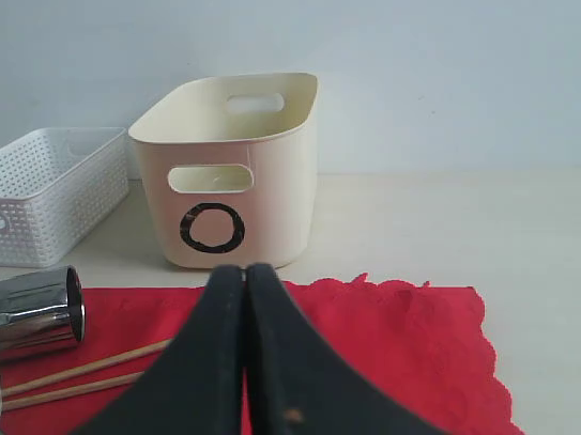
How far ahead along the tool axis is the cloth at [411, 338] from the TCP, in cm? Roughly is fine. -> 22
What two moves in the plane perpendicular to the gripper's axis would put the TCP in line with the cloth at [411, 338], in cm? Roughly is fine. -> right 13; down 19
